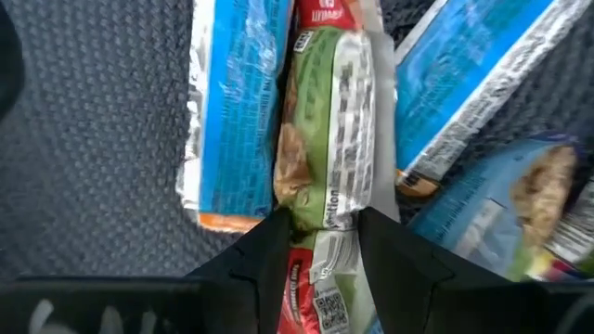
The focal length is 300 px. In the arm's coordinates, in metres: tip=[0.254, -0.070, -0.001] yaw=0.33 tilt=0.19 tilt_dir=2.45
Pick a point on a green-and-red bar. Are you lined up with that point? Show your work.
Green-and-red bar: at (320, 243)
Where the gripper would land: (327, 222)
Error right in the image ≈ -0.002 m
Error up in the image ≈ -0.003 m
Image right, in the arm's axes = (cos(yaw), sin(yaw)) = (cos(0.33), sin(0.33)) = (0.946, 0.324)
Image up, in the arm's axes = (-sin(yaw), cos(yaw)) = (-0.324, 0.946)
Move = error right × image right + error up × image up = -0.002 × (0.946, 0.324) + (-0.003) × (-0.324, 0.946) = (-0.001, -0.003) m
Target = tip + move = (0.254, -0.070) + (-0.001, -0.003) = (0.253, -0.073) m
Length of the move = √((-0.001)² + (-0.003)²) = 0.003 m
Lined up (within 0.02 m)? 0.003 < 0.02, so yes
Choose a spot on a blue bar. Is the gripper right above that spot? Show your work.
Blue bar: at (232, 102)
Where the gripper would land: (327, 222)
Error right in the image ≈ -0.031 m
Error up in the image ≈ 0.042 m
Image right, in the arm's axes = (cos(yaw), sin(yaw)) = (cos(0.33), sin(0.33)) = (0.946, 0.324)
Image up, in the arm's axes = (-sin(yaw), cos(yaw)) = (-0.324, 0.946)
Move = error right × image right + error up × image up = -0.031 × (0.946, 0.324) + 0.042 × (-0.324, 0.946) = (-0.043, 0.030) m
Target = tip + move = (0.254, -0.070) + (-0.043, 0.030) = (0.211, -0.040) m
Length of the move = √((-0.043)² + 0.030²) = 0.052 m
Lined up (within 0.02 m)? 0.052 ≥ 0.02, so no
